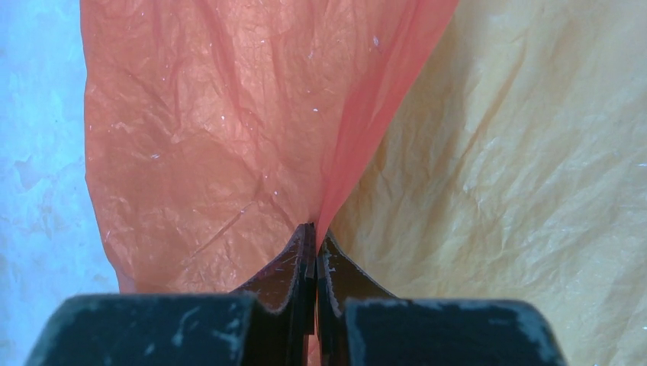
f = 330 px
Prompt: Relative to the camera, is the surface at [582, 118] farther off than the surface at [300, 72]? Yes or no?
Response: no

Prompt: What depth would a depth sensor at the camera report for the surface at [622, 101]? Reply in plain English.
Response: Approximately 12.1 cm.

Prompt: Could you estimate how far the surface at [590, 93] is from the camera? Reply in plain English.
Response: Depth: 12.4 cm.

